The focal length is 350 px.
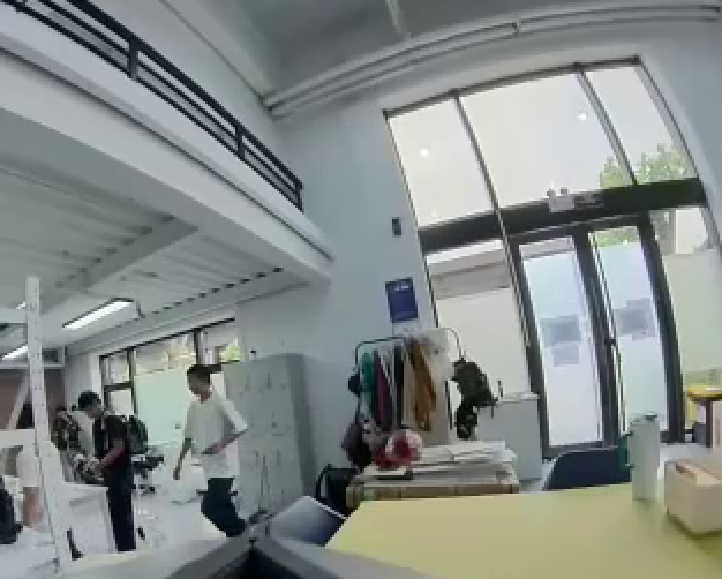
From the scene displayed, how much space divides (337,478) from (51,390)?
16.648ft

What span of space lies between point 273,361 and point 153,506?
270.7cm

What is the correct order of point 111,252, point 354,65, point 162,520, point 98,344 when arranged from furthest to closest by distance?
1. point 98,344
2. point 354,65
3. point 162,520
4. point 111,252

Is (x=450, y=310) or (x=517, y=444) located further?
(x=450, y=310)

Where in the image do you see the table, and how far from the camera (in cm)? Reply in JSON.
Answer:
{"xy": [563, 545], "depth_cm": 68.4}

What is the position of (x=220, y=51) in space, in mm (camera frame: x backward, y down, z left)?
(-3604, -2830, 1417)

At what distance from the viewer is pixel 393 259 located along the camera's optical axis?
13.284ft

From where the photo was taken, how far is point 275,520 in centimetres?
83.6

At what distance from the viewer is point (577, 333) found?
369.6 centimetres

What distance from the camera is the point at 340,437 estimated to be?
3.77 m

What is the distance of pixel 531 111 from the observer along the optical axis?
4.26m

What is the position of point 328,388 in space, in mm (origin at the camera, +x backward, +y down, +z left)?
(-3931, 1136, 347)

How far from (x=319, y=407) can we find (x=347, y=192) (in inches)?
102.28

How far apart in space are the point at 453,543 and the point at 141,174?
2.06m

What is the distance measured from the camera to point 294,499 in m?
3.27

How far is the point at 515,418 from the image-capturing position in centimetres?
317.1

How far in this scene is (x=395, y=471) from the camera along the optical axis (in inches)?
98.46

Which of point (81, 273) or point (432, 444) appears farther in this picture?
point (432, 444)
